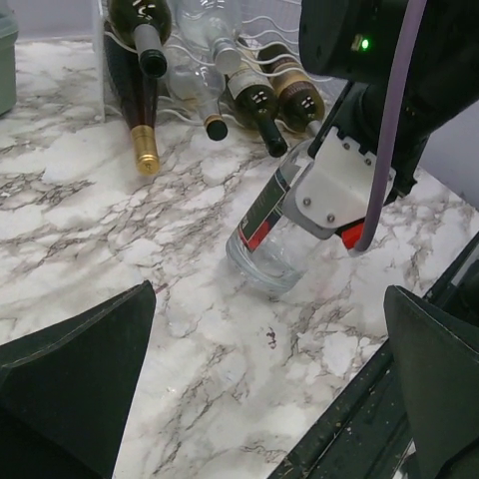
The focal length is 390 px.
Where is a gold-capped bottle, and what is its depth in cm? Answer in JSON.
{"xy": [136, 92], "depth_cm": 53.0}
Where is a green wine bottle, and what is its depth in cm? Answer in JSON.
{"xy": [142, 22], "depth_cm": 45.0}
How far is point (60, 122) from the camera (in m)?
0.526
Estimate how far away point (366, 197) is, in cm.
26.4
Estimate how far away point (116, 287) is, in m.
0.400
